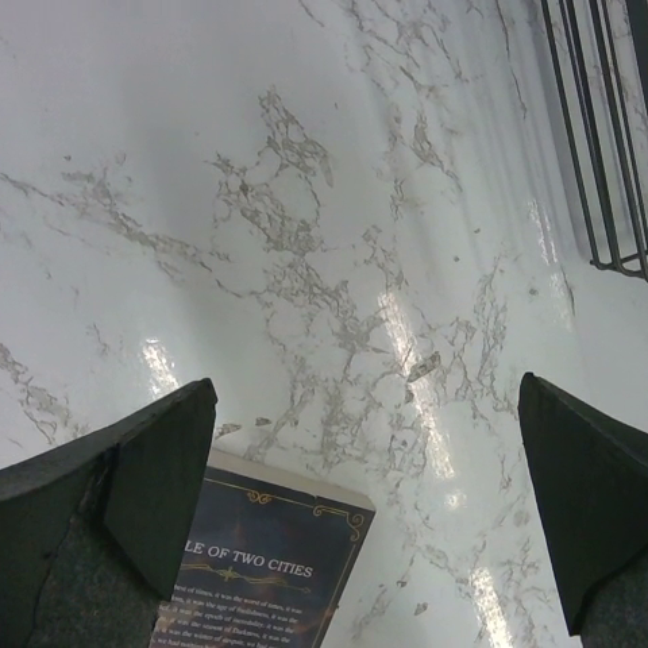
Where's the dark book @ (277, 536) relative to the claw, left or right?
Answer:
left
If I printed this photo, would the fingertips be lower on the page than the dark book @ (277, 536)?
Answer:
no
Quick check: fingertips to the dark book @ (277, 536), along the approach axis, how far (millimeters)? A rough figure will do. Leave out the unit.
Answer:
19
